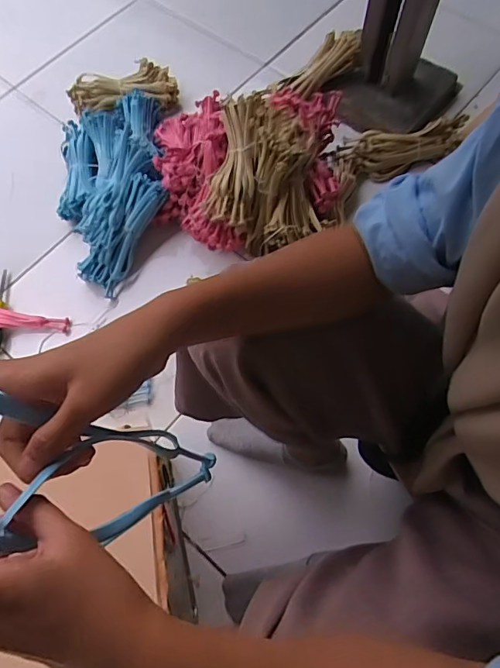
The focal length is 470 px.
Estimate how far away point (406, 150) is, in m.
0.855
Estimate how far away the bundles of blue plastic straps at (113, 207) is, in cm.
86.8
